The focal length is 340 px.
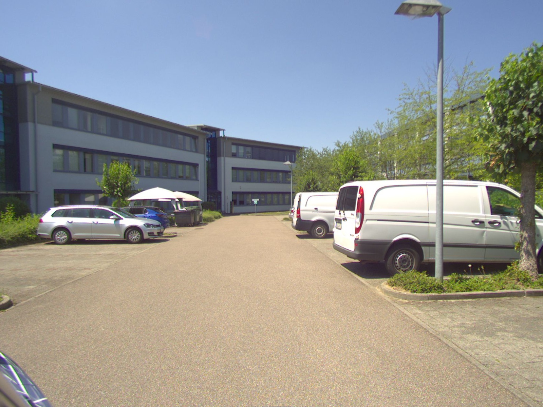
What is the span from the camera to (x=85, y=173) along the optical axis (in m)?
28.1

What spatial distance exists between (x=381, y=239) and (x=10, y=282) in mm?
7266

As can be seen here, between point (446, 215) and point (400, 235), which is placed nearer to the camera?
point (446, 215)

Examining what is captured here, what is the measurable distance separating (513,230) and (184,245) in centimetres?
1032

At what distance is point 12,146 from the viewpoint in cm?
2363

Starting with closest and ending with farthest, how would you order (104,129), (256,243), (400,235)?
(400,235) → (256,243) → (104,129)

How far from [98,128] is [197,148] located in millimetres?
12460

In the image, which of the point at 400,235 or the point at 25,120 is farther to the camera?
the point at 25,120

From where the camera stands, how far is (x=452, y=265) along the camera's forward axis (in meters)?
7.46

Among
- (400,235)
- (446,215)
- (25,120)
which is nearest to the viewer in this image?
(446,215)

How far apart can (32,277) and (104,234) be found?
5986 mm

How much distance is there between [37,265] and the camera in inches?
348

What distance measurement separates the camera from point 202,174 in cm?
4129

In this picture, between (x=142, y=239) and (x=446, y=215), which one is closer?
(x=446, y=215)

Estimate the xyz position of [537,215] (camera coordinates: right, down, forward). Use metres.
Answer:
(4.29, 0.18, 5.35)

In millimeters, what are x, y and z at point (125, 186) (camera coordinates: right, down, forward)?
(-6555, -746, 15450)

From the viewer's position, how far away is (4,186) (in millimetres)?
23148

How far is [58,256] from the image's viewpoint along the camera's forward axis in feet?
33.7

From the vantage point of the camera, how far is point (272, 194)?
50.2 meters

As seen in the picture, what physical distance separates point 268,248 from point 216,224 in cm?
1598

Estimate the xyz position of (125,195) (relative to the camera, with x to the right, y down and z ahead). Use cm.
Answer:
(-666, -35, 1573)

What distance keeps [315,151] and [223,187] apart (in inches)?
519

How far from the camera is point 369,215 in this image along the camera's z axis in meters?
6.35
